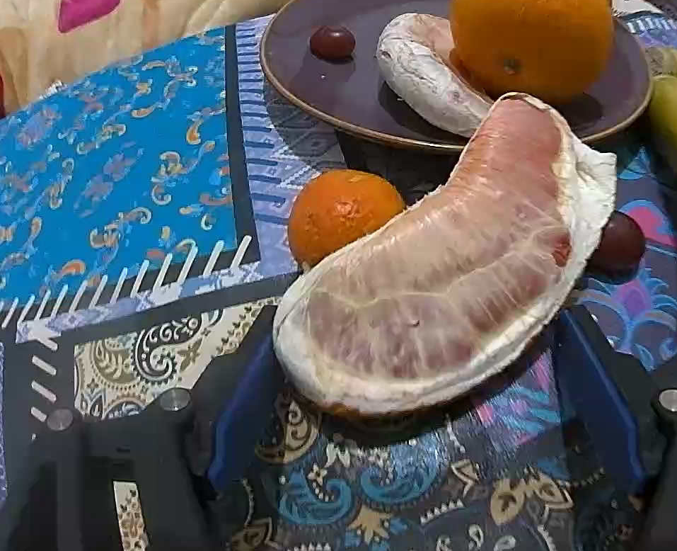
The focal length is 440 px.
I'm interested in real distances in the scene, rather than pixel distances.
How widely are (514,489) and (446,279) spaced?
6.0 centimetres

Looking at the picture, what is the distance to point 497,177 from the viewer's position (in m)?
0.110

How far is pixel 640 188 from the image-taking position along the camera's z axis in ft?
0.465

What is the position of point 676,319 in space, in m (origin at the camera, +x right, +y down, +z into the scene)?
(0.110, 0.020, 0.113)

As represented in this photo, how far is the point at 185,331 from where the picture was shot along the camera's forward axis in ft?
0.448

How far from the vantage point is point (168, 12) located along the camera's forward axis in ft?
1.192

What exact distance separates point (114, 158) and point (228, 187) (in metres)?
0.070

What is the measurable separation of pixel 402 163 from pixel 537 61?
0.065 meters

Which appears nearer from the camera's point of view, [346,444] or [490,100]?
[346,444]

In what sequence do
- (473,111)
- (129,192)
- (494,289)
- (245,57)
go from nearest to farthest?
(494,289), (473,111), (129,192), (245,57)

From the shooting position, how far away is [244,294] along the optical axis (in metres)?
0.142

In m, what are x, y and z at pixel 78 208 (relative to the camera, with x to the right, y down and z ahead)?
(-0.120, -0.024, 0.172)

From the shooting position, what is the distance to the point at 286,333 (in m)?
0.105

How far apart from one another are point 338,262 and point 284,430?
51 millimetres

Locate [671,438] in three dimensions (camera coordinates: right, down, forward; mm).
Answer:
(56, 33, 57)

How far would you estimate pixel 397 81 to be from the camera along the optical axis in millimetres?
148

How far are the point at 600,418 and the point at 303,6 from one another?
23.7cm

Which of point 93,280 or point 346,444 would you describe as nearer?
point 346,444

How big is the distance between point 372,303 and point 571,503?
77 millimetres

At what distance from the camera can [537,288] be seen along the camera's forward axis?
0.106 meters

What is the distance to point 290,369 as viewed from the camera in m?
0.104

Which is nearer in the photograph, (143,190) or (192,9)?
(143,190)

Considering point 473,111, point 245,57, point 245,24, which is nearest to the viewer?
point 473,111
